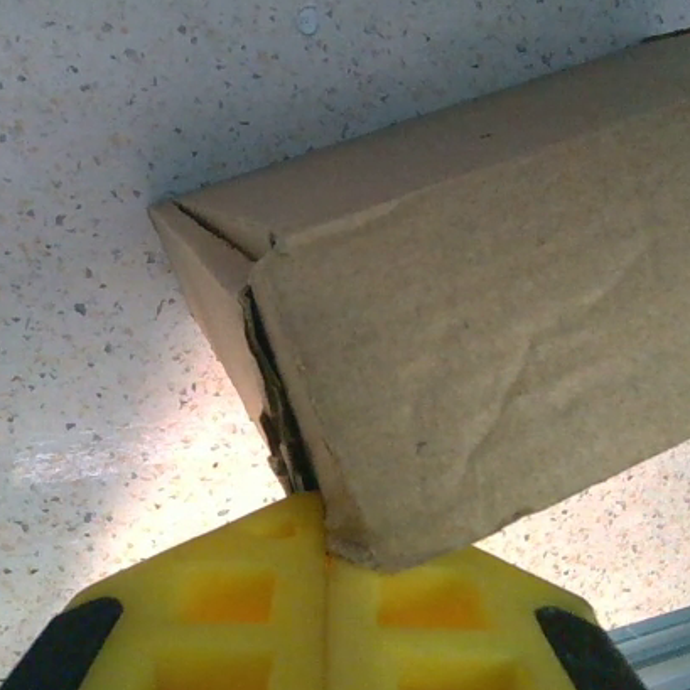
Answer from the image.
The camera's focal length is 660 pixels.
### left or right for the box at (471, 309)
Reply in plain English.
My answer: right.

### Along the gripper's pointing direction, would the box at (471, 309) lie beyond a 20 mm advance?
No.

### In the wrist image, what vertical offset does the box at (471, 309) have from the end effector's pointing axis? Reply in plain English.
Offset is 32 mm up.

